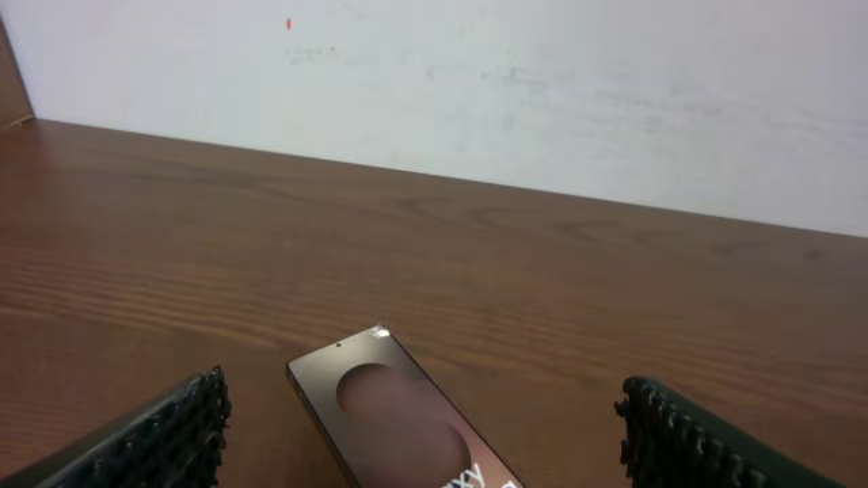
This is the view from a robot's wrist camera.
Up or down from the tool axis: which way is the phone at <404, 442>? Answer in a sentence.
For pointing at the phone at <404, 442>, the required vertical shift in the gripper's own frame is down.
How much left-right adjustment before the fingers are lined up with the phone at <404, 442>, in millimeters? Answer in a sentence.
The arm's lateral step to align the jaws with the phone at <404, 442> is 19 millimeters to the left.
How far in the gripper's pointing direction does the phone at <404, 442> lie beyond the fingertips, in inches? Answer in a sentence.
Moving straight along its axis, the tool tip reaches the level of the phone at <404, 442> after 4.3 inches.
